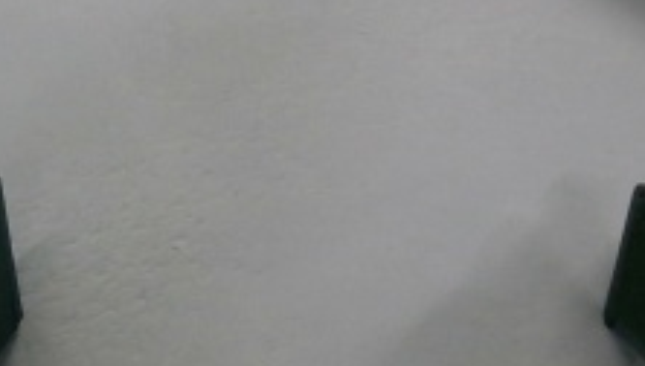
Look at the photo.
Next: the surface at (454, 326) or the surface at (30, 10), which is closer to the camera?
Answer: the surface at (454, 326)
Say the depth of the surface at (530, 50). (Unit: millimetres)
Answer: 127 millimetres
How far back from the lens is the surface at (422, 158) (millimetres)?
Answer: 113 millimetres
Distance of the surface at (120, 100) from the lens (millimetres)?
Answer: 112 millimetres
